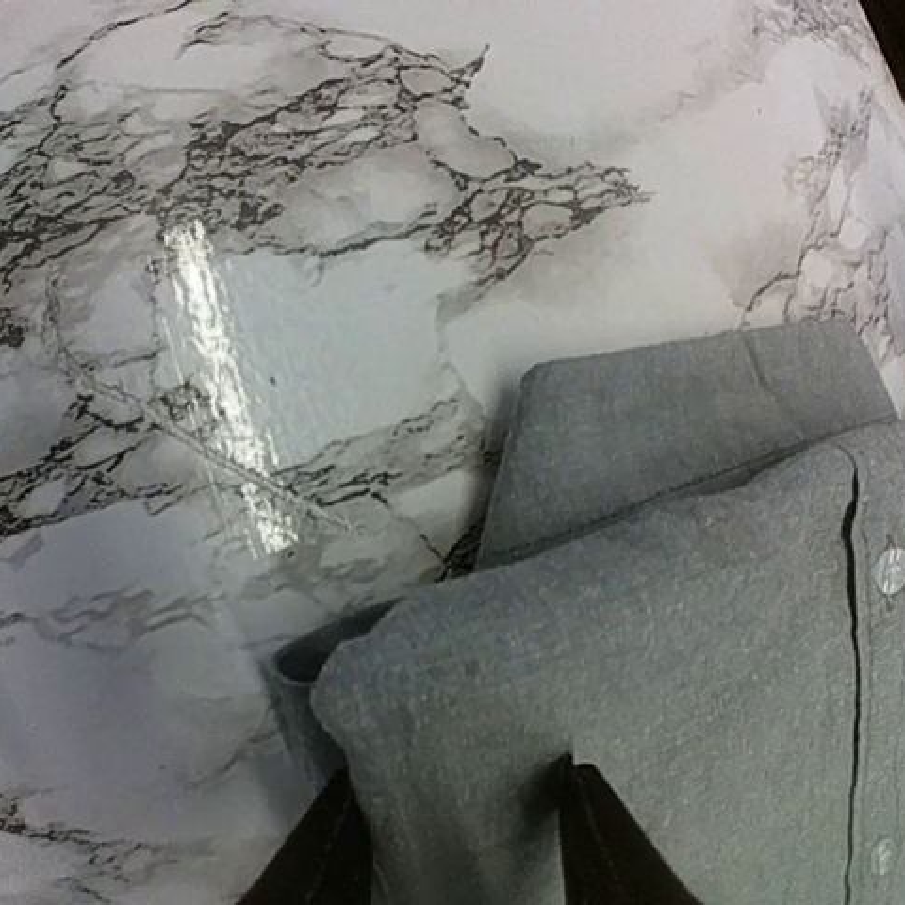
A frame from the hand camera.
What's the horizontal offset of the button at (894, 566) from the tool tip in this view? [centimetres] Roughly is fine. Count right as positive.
11

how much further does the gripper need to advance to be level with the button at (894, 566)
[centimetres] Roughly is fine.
5

